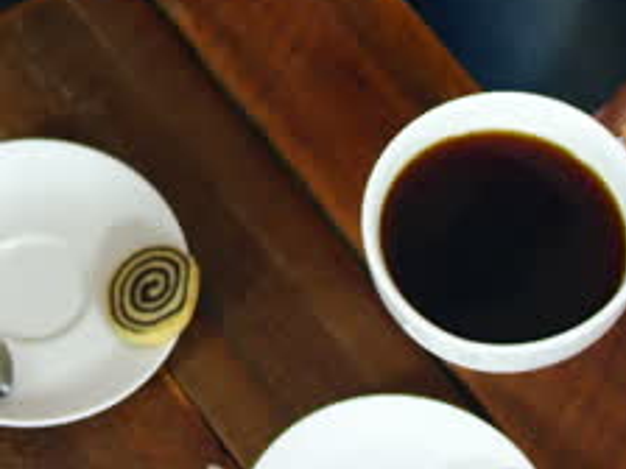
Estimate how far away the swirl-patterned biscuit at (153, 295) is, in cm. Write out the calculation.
Opposite edges: (153, 246), (153, 345)
Actual span ≈ 4.7 cm
Span in pixels = 345 − 246 = 99 px
Focal length ≈ 2920 px
Distance from the camera = focal length × actual span / span in pixels = 2920 × 4.7 / 99 = 138.6 cm
